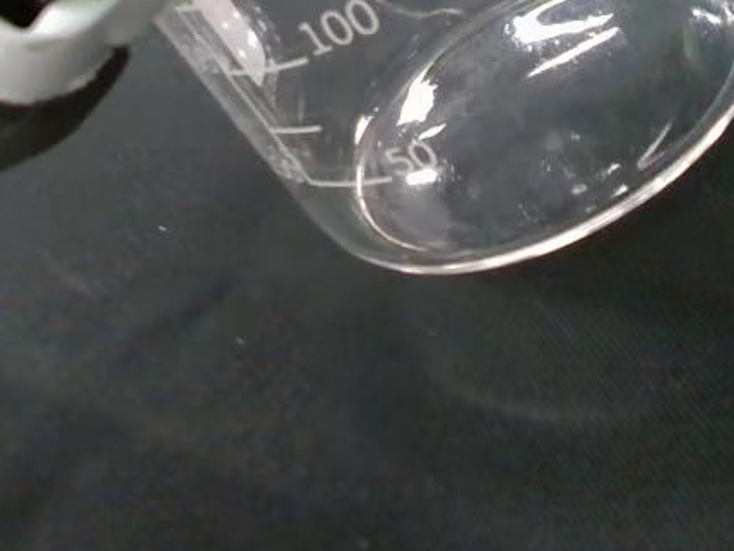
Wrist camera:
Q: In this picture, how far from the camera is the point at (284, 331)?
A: The camera is 16.2 cm from the point at (284, 331).
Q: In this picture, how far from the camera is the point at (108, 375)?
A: The camera is 17.3 cm from the point at (108, 375).
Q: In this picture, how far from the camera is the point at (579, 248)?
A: The camera is 14.8 cm from the point at (579, 248).
